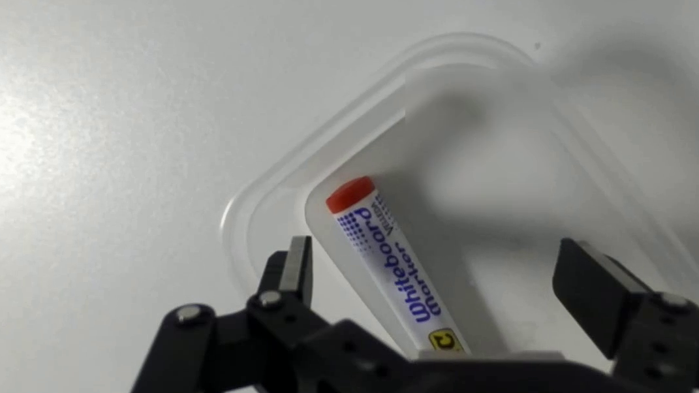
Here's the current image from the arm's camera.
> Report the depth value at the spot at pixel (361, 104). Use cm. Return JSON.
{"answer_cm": 18.7}
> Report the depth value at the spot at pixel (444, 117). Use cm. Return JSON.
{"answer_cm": 18.4}
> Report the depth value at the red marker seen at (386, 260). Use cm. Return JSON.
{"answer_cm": 17.8}
